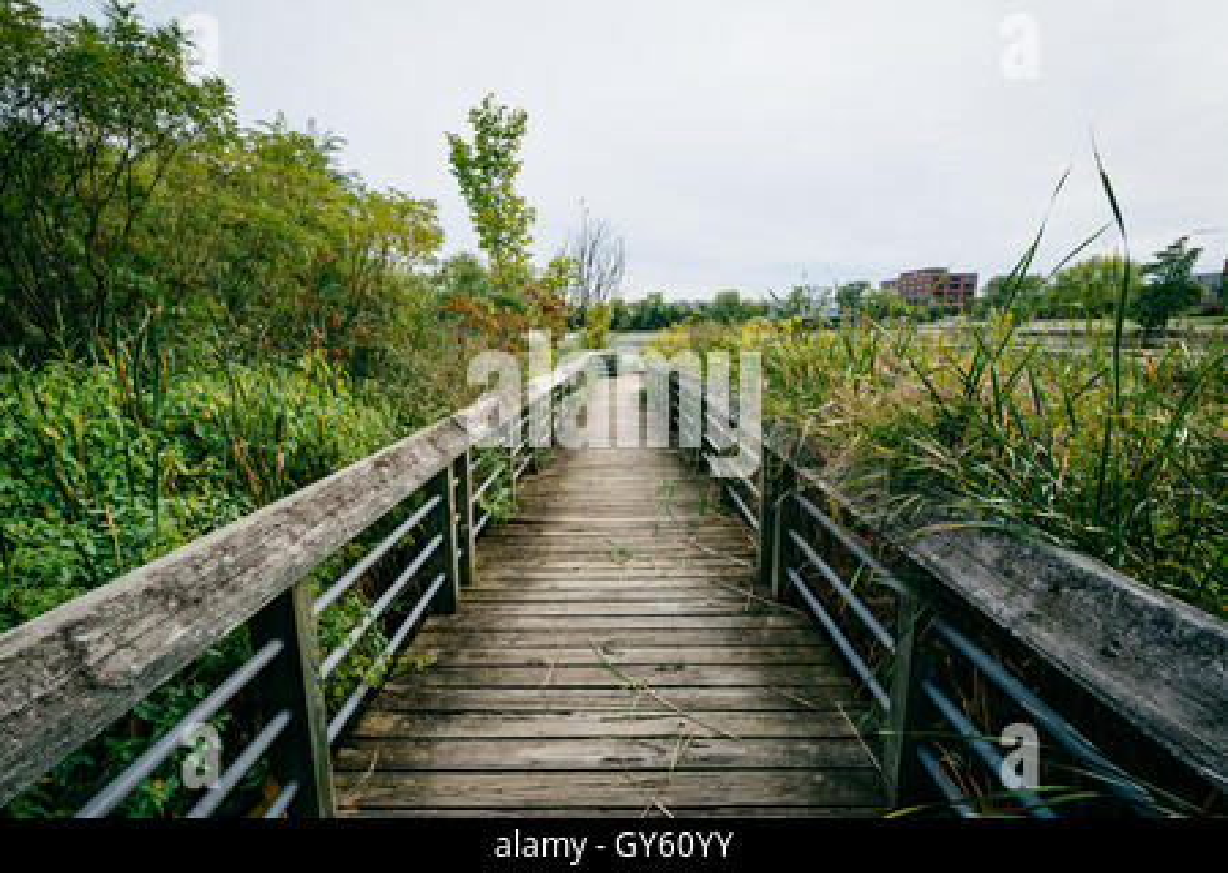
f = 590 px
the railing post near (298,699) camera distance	155 cm
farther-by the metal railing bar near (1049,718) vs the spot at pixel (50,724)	26 cm
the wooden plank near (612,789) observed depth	178 cm
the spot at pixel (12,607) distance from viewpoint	128 cm
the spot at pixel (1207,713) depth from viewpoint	85 cm
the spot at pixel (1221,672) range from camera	86 cm
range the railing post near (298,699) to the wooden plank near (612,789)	93 cm
